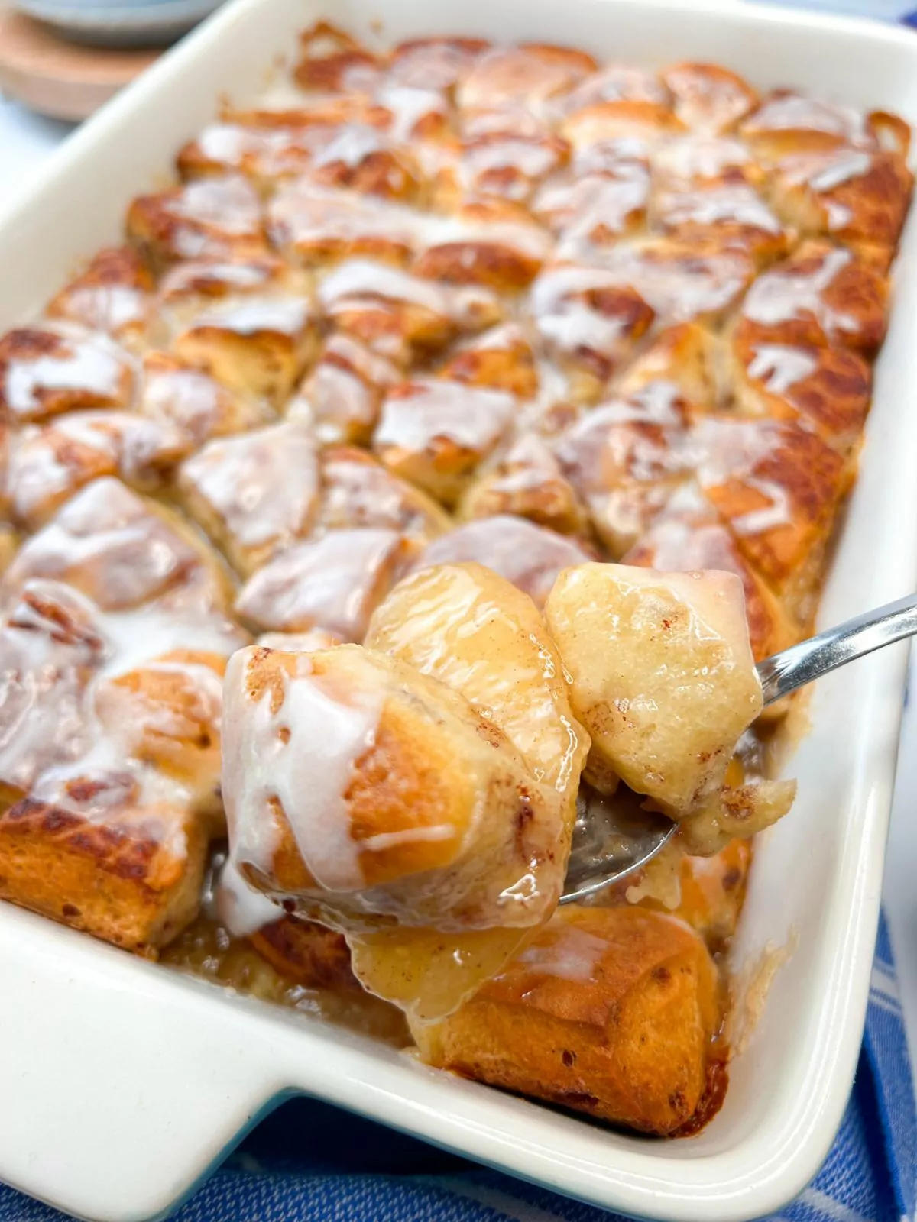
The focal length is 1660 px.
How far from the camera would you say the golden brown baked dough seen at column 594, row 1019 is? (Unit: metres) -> 0.207m
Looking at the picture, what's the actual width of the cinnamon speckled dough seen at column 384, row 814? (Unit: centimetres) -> 3.1cm
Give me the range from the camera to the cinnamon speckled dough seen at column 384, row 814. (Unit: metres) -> 0.179m
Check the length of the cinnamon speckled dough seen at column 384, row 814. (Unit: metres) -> 0.045m
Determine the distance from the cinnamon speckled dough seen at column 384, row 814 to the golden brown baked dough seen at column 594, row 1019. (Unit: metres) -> 0.048m
